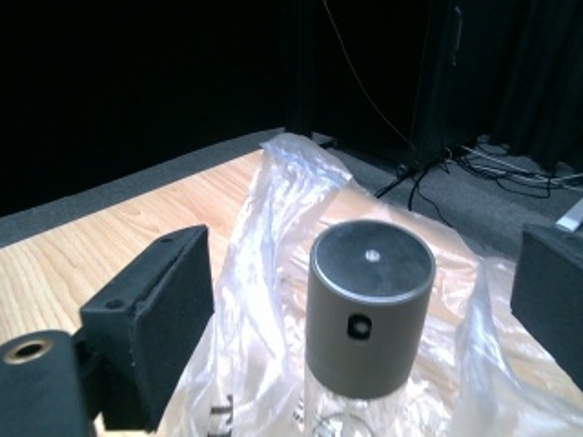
farther from camera: the surface at column 480, row 73 or the surface at column 383, row 317? Answer: My answer is the surface at column 480, row 73.
please estimate depth for the surface at column 73, row 201
[feet] Answer: 5 ft.
how far is the surface at column 13, row 306 from the surface at column 73, row 201 in real life
[feet] Answer: It's about 4 ft.
Estimate depth: the surface at column 467, row 75. [feet] Answer: I'd estimate 5 ft.
Say which is nearer to the lens: the surface at column 290, row 73 or the surface at column 13, row 306. Answer: The surface at column 13, row 306 is closest.
Estimate how far from the lens the surface at column 357, row 111 is. [feet] Answer: Its depth is about 5 ft.
